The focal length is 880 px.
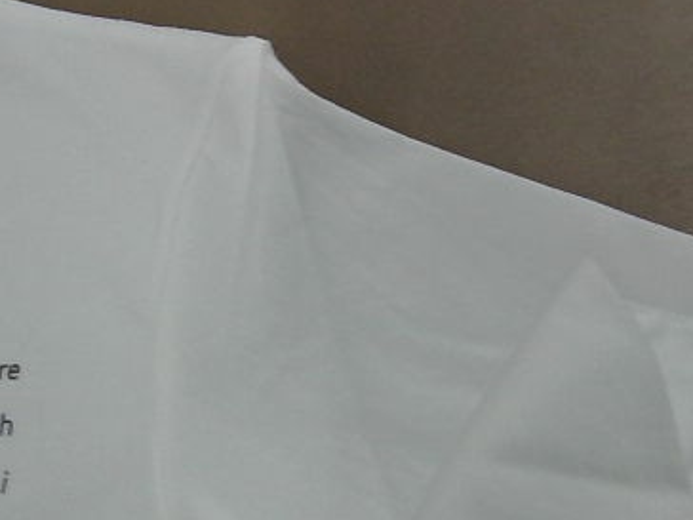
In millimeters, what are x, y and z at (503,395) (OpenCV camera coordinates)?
(49, 43, 282)

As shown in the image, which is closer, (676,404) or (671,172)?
(676,404)

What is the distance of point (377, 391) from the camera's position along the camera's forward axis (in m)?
0.310

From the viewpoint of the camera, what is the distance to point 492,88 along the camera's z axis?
33.9 cm

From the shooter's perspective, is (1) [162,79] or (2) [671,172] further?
(1) [162,79]

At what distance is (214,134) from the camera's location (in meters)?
0.363

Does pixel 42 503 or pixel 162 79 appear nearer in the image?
pixel 42 503

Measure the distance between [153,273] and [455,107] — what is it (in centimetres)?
13.5

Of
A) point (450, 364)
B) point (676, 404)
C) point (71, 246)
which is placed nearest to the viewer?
point (676, 404)

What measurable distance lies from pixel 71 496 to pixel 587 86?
0.802ft

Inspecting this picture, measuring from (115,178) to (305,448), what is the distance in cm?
14.4

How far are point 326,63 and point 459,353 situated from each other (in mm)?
133

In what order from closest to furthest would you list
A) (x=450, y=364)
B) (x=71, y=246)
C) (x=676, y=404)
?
1. (x=676, y=404)
2. (x=450, y=364)
3. (x=71, y=246)

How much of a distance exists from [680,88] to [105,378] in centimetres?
23.7

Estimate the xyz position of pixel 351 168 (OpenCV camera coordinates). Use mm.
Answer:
(2, -35, 342)

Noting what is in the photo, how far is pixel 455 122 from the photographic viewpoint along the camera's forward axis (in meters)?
0.338

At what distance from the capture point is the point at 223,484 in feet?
1.011

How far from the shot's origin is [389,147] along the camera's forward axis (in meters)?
0.341

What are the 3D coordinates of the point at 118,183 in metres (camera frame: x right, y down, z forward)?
(-0.096, -0.032, 0.367)

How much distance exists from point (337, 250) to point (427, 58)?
3.34 inches

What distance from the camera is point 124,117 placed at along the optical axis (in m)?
0.378

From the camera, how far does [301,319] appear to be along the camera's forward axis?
1.071 feet

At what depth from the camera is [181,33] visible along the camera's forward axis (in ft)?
1.262
